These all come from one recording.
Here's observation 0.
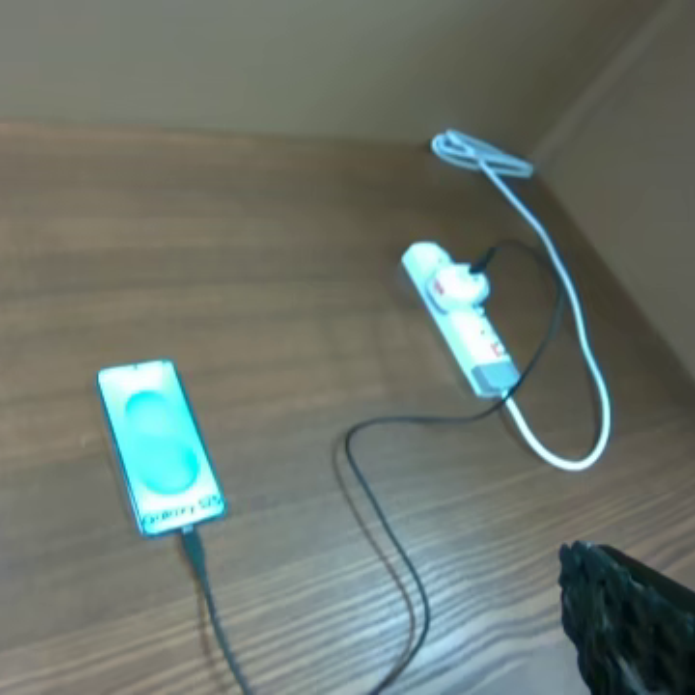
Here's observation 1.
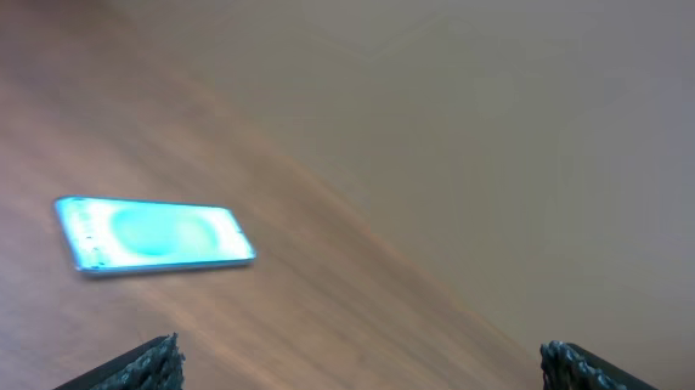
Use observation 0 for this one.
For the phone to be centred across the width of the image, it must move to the right.
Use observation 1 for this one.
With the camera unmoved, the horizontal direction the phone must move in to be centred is right.
